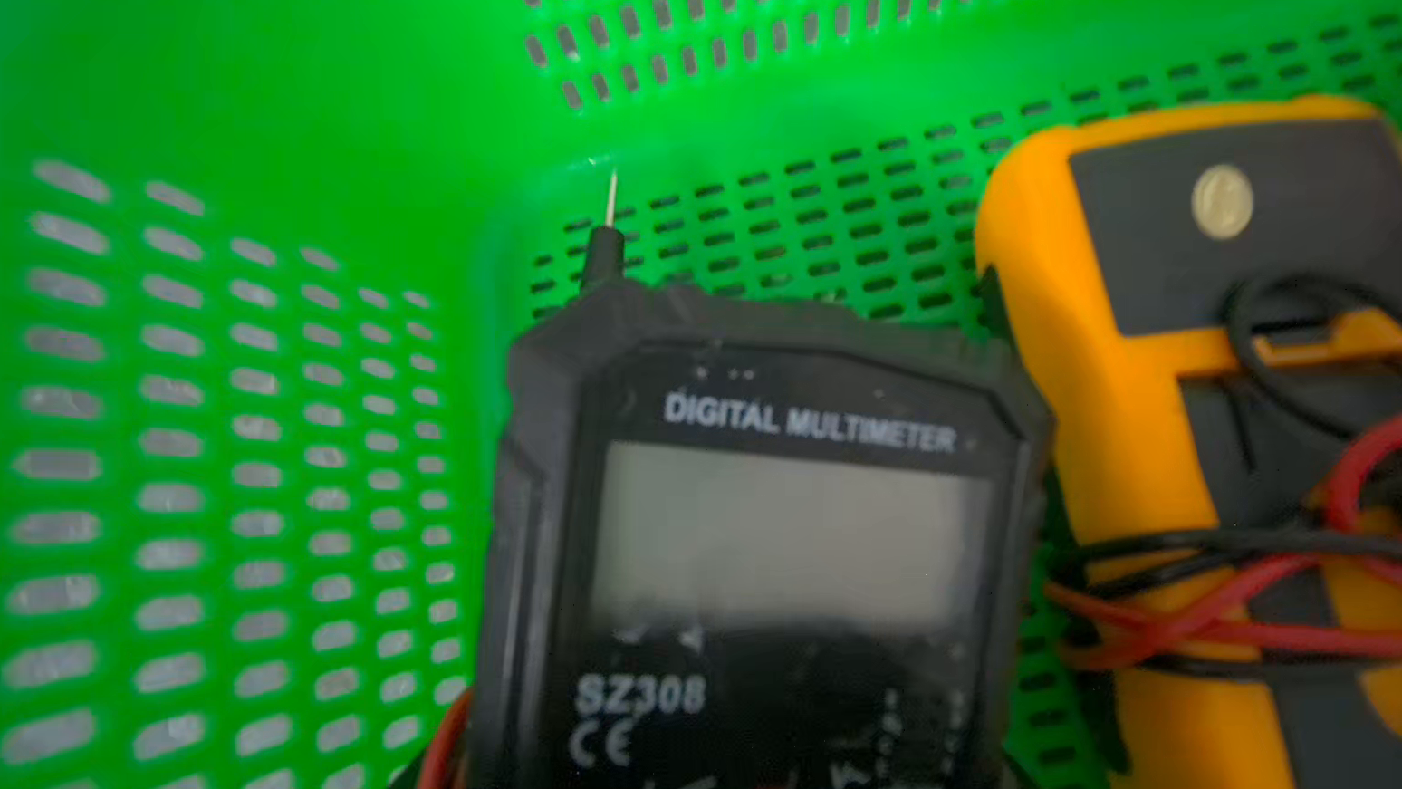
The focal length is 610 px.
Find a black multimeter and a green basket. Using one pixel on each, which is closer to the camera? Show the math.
Black multimeter: at (770, 503), depth ≈ 6.3 cm
Green basket: at (275, 99), depth ≈ 12.5 cm
Compare the depths: 6.3 < 12.5
Answer: black multimeter
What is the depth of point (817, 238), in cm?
17.4
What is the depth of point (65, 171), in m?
0.10
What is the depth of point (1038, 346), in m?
0.13
